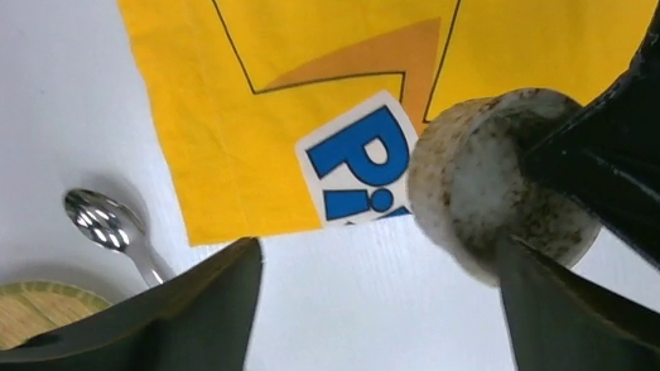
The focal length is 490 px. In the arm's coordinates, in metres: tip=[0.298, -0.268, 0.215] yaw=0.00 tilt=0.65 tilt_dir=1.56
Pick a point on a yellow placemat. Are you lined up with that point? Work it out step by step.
Yellow placemat: pixel (283, 1)
Spot straight below the gripper: (379, 151)
Gap right in the picture ≈ -0.061 m
Gap up in the picture ≈ 0.099 m
Picture right, in the arm's axes = (cos(yaw), sin(yaw)) = (cos(0.00), sin(0.00)) = (1.000, 0.000)
Picture up, in the arm's axes = (-sin(yaw), cos(yaw)) = (0.000, 1.000)
Move = gap right · picture right + gap up · picture up = -0.061 · (1.000, 0.000) + 0.099 · (0.000, 1.000) = (-0.061, 0.099) m
Goal = tip + move = (0.298, -0.268) + (-0.061, 0.099) = (0.237, -0.169) m
Distance to move = √((-0.061)² + 0.099²) = 0.116 m
Lined up (within 0.02 m)? 0.116 ≥ 0.02, so no
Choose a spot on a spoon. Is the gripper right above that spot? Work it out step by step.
Spoon: pixel (109, 222)
Spot straight below the gripper: (379, 151)
Gap right in the picture ≈ -0.190 m
Gap up in the picture ≈ -0.046 m
Picture right, in the arm's axes = (cos(yaw), sin(yaw)) = (cos(0.00), sin(0.00)) = (1.000, 0.000)
Picture up, in the arm's axes = (-sin(yaw), cos(yaw)) = (0.000, 1.000)
Move = gap right · picture right + gap up · picture up = -0.190 · (1.000, 0.000) + (-0.046) · (0.000, 1.000) = (-0.190, -0.046) m
Goal = tip + move = (0.298, -0.268) + (-0.190, -0.046) = (0.108, -0.314) m
Distance to move = √((-0.190)² + (-0.046)²) = 0.195 m
Lined up (within 0.02 m)? 0.195 ≥ 0.02, so no
